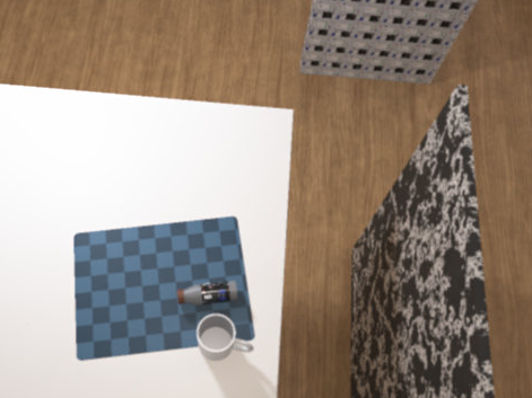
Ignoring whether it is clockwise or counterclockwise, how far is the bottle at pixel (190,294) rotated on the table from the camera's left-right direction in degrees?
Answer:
9
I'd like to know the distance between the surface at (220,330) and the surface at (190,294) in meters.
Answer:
0.099
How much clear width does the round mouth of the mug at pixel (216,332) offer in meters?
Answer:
0.068
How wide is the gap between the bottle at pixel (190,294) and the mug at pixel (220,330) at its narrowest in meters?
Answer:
0.044
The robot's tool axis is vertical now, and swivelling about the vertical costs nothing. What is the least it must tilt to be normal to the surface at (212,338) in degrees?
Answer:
0
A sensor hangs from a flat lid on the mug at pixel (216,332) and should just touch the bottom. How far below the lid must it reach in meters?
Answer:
0.095
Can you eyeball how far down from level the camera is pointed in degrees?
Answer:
62
